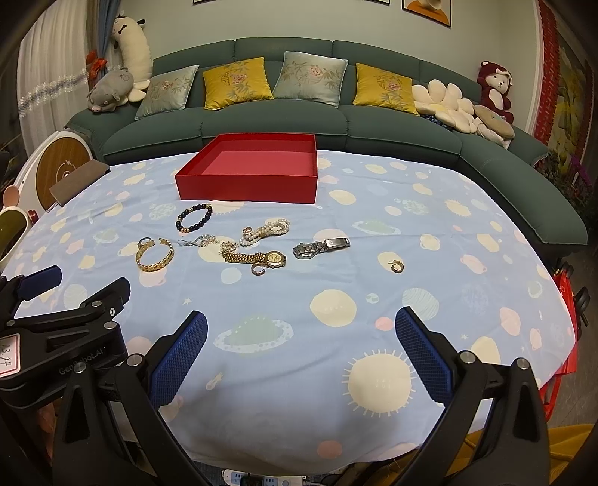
Compute the norm of the vector from the point at x=383, y=114 to the point at x=427, y=202. Answer in millimeters.
Answer: 902 mm.
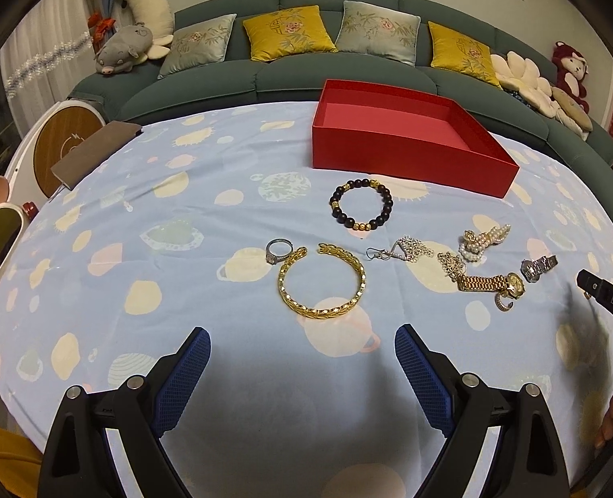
Compute the norm of the vector from the point at x=268, y=458 to the point at x=487, y=192. Answer in millimeters.
Answer: 324 mm.
